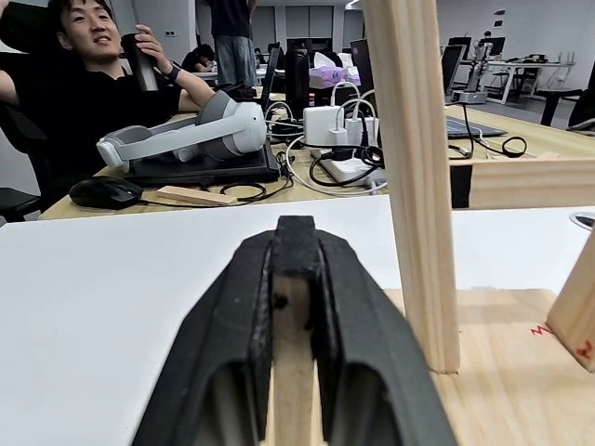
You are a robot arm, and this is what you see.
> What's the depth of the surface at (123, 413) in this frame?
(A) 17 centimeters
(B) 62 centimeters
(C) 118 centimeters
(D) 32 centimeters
A
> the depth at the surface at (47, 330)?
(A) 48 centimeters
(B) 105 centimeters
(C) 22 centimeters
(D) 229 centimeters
C
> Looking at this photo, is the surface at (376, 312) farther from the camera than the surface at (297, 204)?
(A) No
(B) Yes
A
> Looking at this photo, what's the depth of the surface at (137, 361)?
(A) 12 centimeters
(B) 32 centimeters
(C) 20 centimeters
C
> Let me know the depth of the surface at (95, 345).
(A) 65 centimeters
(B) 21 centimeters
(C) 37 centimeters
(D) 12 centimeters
B
